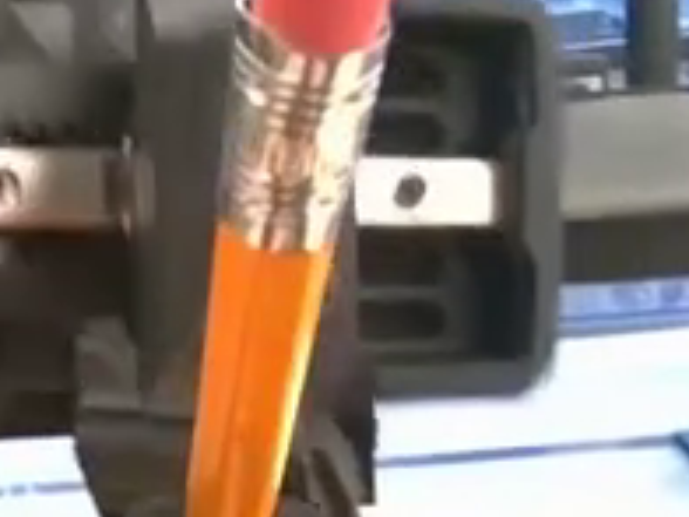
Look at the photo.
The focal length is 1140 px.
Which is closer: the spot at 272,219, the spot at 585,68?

The spot at 272,219

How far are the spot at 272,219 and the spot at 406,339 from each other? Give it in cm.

6.9 cm

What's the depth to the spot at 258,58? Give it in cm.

7.4 cm

